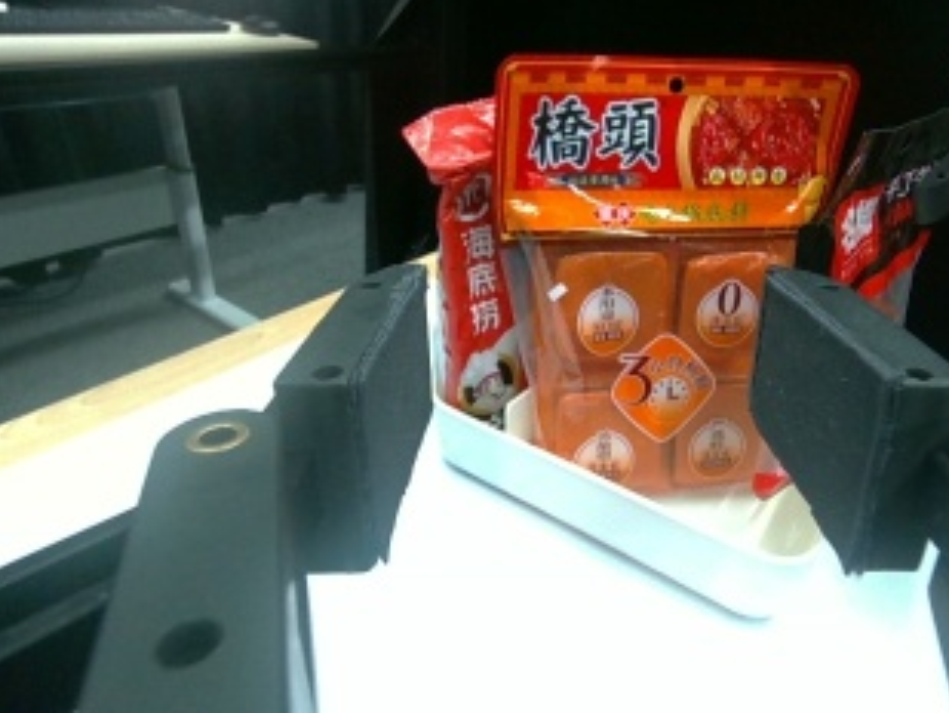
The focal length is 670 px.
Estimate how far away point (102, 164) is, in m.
1.84
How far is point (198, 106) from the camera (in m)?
2.09
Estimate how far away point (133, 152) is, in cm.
189.0
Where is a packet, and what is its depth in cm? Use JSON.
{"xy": [667, 155], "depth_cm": 33.1}
